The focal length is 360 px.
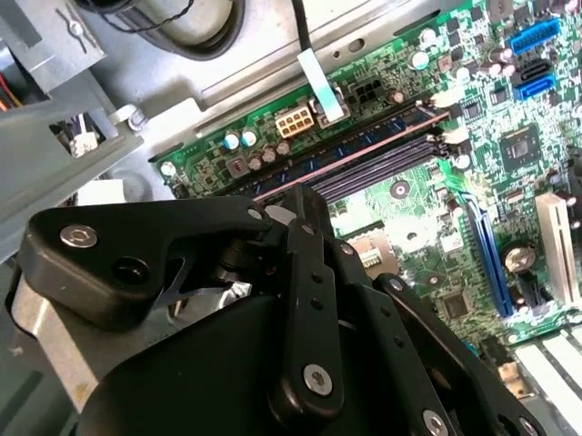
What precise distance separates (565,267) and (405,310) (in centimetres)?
19.3

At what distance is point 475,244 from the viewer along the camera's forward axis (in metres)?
0.238

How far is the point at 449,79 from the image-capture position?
0.191 meters

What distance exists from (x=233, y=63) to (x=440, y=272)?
19.0 cm

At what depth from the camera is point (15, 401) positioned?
17.8 cm

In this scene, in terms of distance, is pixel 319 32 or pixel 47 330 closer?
pixel 47 330

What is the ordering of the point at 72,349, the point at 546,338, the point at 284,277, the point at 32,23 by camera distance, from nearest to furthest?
the point at 72,349, the point at 284,277, the point at 32,23, the point at 546,338

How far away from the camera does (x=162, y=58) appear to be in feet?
0.646

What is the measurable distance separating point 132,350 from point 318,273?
47mm

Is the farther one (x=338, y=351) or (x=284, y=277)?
(x=284, y=277)

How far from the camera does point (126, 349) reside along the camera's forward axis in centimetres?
6.5

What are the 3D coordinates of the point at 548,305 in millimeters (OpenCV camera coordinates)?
(189, 65, 261)

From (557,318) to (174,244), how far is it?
0.303 meters

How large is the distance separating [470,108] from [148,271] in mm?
193

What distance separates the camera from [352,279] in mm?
110

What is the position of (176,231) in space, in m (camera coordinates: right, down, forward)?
(-0.027, 0.003, 0.086)

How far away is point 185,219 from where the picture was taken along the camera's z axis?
9.2 cm

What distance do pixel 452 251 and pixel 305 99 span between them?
140mm

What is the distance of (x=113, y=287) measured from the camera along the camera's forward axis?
63 mm

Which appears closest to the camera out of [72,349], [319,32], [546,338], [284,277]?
[72,349]

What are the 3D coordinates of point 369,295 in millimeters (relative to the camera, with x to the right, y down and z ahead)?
(21, 21, 95)

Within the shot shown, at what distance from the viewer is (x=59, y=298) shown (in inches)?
2.53
